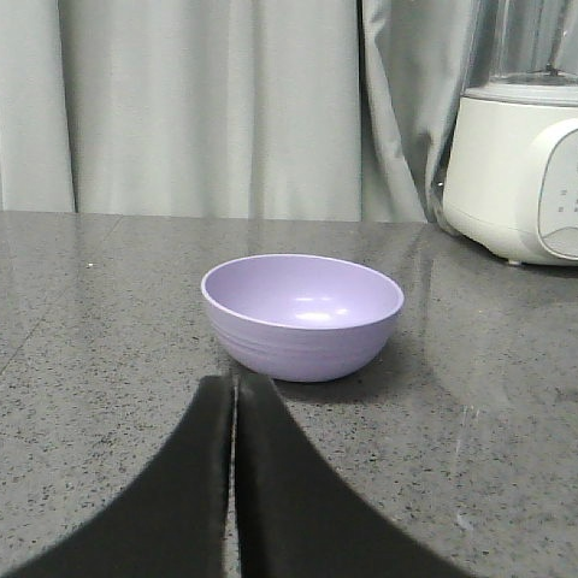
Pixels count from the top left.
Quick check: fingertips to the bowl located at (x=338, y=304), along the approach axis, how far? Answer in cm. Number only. 30.7
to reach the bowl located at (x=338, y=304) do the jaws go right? Yep
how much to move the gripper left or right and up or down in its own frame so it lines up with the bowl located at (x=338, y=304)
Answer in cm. 8.0 right; 11.5 down
